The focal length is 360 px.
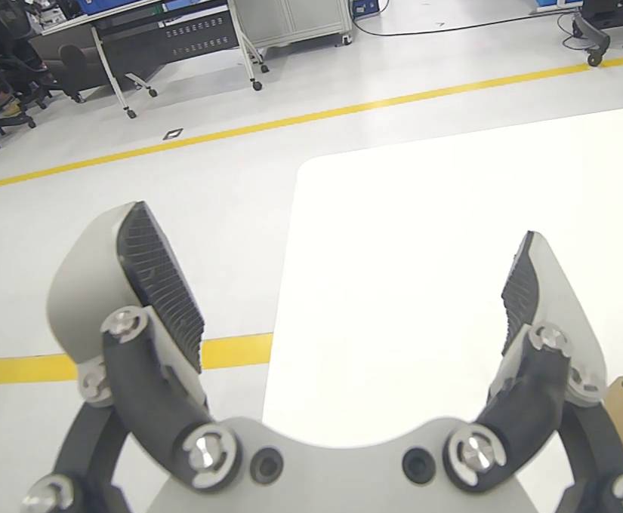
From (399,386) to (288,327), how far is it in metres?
0.11

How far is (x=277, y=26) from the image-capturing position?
2.87 metres

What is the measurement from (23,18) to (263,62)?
206.6 cm

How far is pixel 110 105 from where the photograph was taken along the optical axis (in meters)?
3.01

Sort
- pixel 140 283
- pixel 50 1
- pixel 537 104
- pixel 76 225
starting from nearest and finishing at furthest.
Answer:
1. pixel 140 283
2. pixel 537 104
3. pixel 76 225
4. pixel 50 1

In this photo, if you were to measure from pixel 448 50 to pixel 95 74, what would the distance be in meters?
2.87

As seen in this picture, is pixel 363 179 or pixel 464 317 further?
pixel 363 179

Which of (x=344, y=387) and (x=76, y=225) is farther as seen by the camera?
(x=76, y=225)

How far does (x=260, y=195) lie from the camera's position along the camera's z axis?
1683mm

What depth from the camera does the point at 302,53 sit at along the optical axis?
2869 millimetres

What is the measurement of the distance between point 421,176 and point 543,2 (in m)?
3.19

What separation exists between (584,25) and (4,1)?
4339 millimetres

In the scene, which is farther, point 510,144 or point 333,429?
point 510,144

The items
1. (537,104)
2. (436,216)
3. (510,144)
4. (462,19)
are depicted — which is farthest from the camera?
(462,19)

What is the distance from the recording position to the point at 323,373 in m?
0.31

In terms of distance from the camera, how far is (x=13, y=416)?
4.051 ft

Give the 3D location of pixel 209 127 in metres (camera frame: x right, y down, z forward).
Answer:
(-0.659, -0.830, 2.321)

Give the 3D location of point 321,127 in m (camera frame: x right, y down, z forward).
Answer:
(0.052, -0.715, 1.954)

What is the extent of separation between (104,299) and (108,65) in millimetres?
3310

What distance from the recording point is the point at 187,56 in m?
2.71

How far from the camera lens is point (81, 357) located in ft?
0.28

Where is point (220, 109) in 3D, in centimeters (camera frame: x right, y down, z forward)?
(-63.6, -102.1, 247.1)

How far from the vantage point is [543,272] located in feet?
0.32
